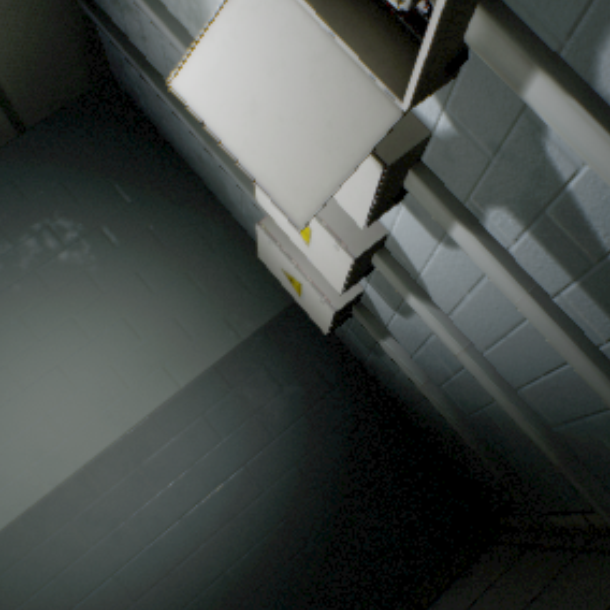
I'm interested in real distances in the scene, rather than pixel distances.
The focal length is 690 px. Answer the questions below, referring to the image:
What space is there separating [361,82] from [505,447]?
1.72 m

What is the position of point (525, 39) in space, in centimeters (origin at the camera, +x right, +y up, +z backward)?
(40, 47, -124)

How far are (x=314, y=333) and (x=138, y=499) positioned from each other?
1213 millimetres

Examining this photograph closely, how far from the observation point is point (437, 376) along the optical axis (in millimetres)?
2812

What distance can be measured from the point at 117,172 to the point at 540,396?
2690mm

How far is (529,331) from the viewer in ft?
6.38

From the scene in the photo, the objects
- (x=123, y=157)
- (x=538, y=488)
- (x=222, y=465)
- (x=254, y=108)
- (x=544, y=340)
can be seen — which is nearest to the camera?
(x=254, y=108)

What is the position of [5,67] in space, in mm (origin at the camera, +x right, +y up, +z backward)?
(-1447, 1143, -3449)

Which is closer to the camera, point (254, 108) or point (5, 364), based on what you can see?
point (254, 108)

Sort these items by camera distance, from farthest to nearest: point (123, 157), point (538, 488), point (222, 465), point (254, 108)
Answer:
point (123, 157) > point (222, 465) > point (538, 488) > point (254, 108)

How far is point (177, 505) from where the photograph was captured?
3.36 metres

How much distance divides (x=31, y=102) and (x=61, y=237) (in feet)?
2.39

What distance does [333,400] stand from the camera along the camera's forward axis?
3.56 metres

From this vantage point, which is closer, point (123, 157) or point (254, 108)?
point (254, 108)

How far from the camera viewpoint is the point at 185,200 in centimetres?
386

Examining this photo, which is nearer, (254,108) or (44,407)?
(254,108)

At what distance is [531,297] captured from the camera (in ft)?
5.71

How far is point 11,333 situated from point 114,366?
551 millimetres

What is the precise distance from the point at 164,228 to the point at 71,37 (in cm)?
105

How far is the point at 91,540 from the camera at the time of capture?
3292 millimetres

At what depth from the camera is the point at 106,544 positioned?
329 cm

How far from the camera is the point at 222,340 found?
3.63 metres

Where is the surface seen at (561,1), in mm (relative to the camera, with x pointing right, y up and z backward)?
(432, 506, -1153)
